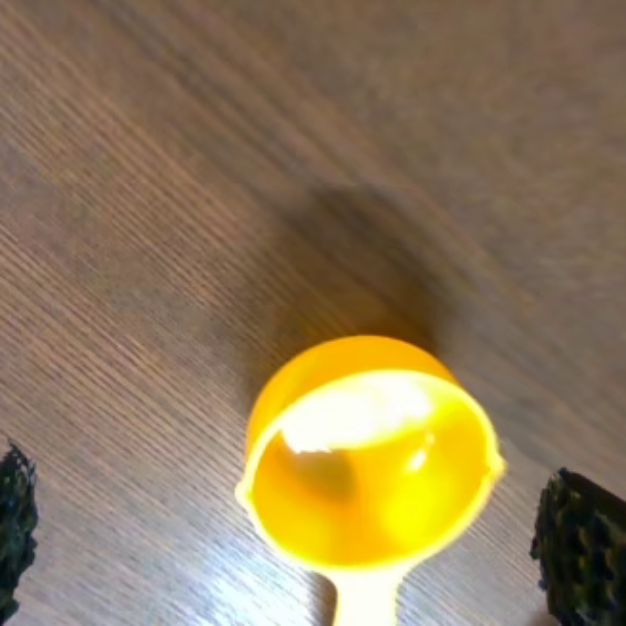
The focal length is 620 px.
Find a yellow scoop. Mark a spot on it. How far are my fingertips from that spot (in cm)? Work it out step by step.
Where the fingertips would meet: pixel (290, 502), depth ≈ 9.5 cm
Yellow scoop: pixel (375, 464), depth ≈ 18.8 cm
Ahead = object depth − fingertip depth = 18.8 − 9.5 = 9.3 cm
Right of the fingertips ≈ 2.5 cm
Down from the fingertips ≈ 2.1 cm
Distance = √(ahead² + right² + down²) = √(9.3² + 2.5² + 2.1²) = 9.9 cm
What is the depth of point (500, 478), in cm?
19.9
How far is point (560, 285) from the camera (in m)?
0.19
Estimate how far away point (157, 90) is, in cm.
15.9
